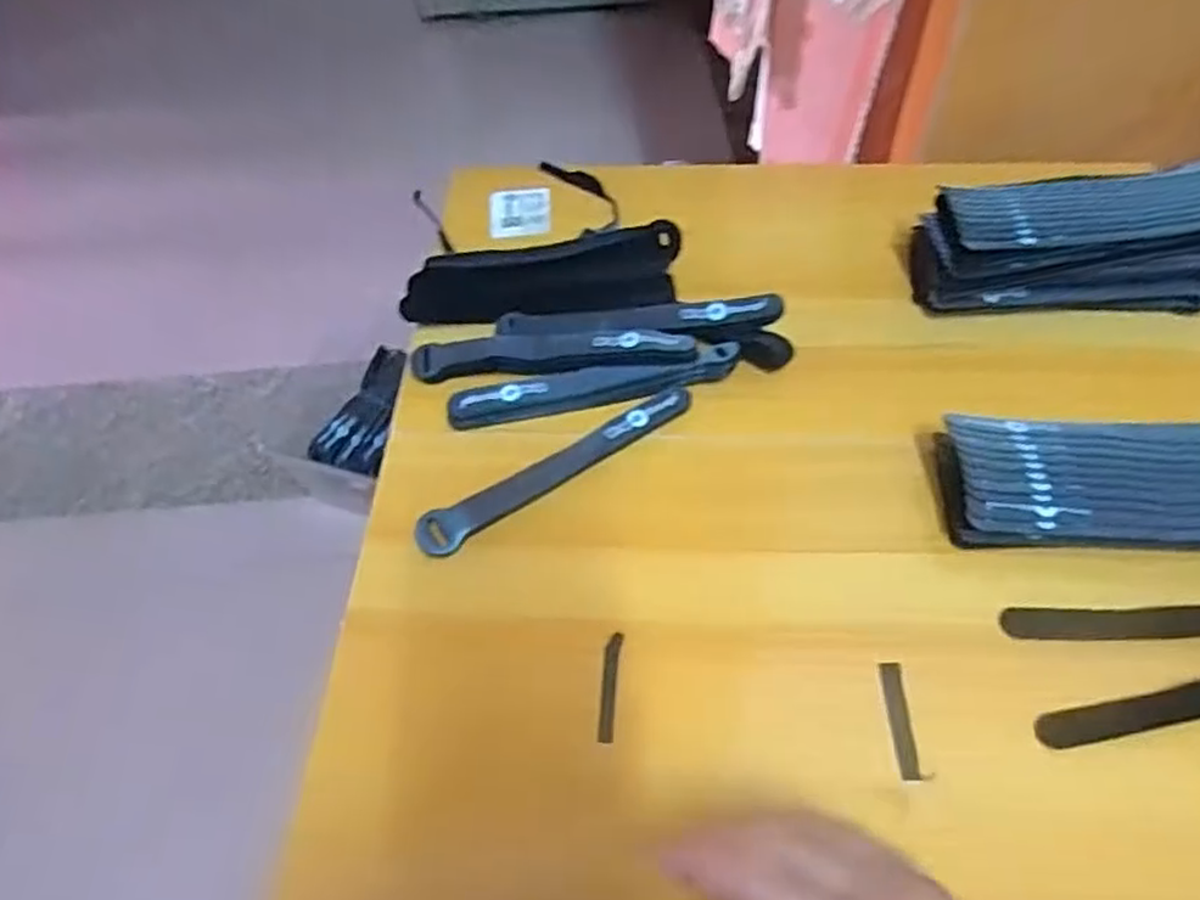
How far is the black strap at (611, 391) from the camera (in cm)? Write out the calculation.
Endpoints: (447, 413), (739, 359)
True size ~ 20.4 cm
Size in pixels = sqrt((739 - 447)**2 + (413 - 359)**2) = 297 px
Focal length ~ 820 px
Depth = focal length * true size / size in pixels = 820 * 20.4 / 297 = 56.3 cm
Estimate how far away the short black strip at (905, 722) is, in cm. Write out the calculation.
Endpoints: (887, 662), (913, 782)
True size ~ 6.5 cm
Size in pixels = sqrt((913 - 887)**2 + (782 - 662)**2) = 123 px
Depth = focal length * true size / size in pixels = 820 * 6.5 / 123 = 43.3 cm
